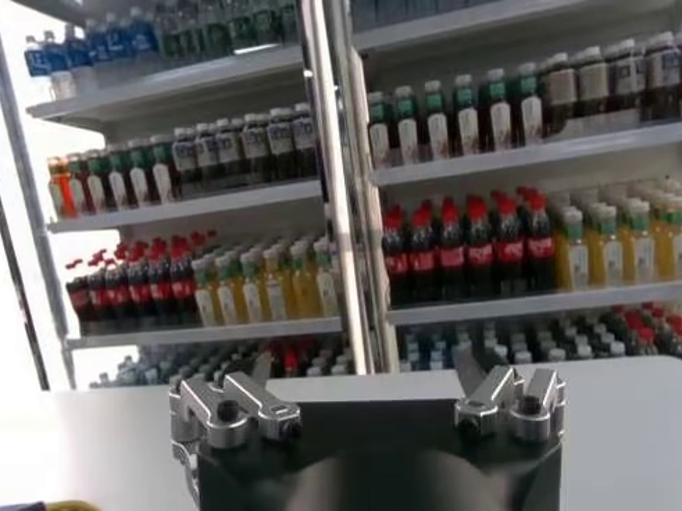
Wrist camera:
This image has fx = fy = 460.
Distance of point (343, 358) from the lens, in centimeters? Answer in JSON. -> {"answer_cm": 130.2}
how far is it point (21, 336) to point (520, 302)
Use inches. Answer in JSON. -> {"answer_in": 91.2}
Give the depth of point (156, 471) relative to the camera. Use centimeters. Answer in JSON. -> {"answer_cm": 51.1}
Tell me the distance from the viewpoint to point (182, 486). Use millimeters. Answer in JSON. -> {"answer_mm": 476}
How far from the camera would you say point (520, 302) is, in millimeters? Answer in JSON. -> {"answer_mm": 1098}
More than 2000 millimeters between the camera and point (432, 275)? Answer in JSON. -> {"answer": false}
